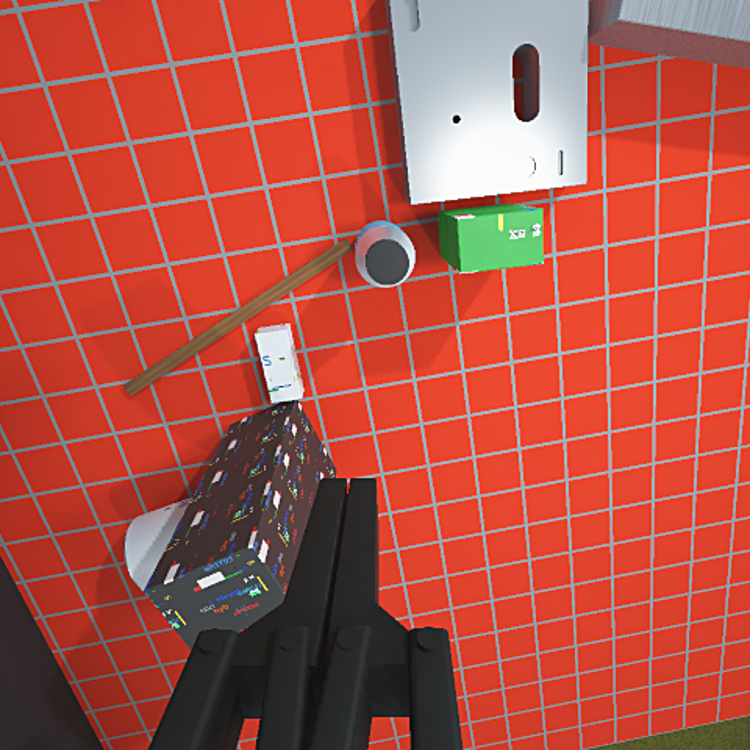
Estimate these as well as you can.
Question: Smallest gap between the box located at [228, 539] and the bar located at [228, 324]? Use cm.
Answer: 7 cm

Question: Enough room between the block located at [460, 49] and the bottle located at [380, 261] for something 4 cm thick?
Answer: Nope

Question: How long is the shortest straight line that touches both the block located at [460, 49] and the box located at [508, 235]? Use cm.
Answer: 1 cm

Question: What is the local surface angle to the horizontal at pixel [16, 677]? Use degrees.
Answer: 90 degrees

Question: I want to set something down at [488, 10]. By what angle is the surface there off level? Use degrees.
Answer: 0 degrees

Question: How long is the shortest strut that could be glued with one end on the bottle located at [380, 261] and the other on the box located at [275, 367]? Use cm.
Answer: 8 cm

